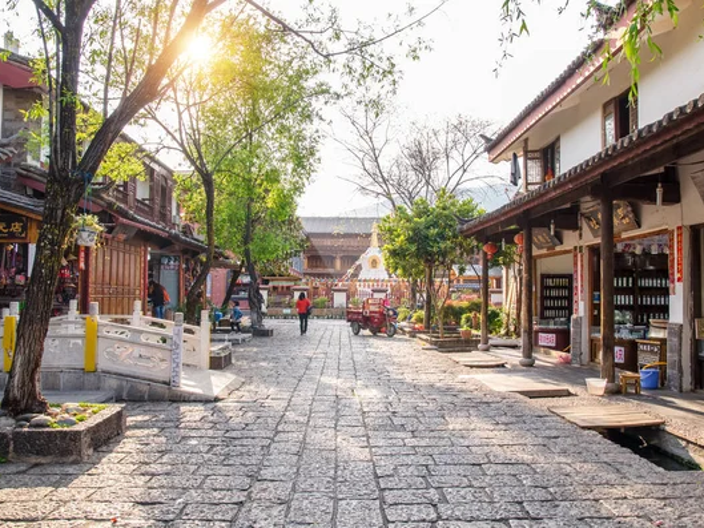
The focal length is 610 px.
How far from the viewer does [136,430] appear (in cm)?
612

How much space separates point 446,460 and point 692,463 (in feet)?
7.90

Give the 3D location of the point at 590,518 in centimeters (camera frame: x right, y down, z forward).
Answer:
(145, 155, 371)

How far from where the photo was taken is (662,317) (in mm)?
11583

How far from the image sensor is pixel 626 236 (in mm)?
10128

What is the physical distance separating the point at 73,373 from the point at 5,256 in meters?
4.42

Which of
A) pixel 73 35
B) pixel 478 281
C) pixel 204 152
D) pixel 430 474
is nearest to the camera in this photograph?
pixel 430 474

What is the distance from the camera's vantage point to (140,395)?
25.7 feet

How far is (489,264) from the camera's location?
1665 cm

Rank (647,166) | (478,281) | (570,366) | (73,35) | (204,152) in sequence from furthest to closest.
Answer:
(478,281) > (204,152) > (570,366) > (647,166) > (73,35)

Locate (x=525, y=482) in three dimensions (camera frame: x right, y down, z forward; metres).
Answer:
(1.26, 1.59, 4.46)

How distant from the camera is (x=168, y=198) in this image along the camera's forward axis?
2370cm

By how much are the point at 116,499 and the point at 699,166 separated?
25.3 feet

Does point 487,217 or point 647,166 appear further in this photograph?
point 487,217

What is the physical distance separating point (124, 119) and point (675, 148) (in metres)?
5.62

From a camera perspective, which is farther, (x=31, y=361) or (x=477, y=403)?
(x=477, y=403)

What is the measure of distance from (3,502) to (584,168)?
6954 millimetres

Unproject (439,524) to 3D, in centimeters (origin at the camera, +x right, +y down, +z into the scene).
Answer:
(52, 154, 362)

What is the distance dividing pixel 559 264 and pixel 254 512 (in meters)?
12.3

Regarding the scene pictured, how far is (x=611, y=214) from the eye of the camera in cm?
833

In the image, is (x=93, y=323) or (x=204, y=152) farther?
(x=204, y=152)

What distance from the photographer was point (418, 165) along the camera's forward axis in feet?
88.7

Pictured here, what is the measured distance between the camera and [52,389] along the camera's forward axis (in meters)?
7.94
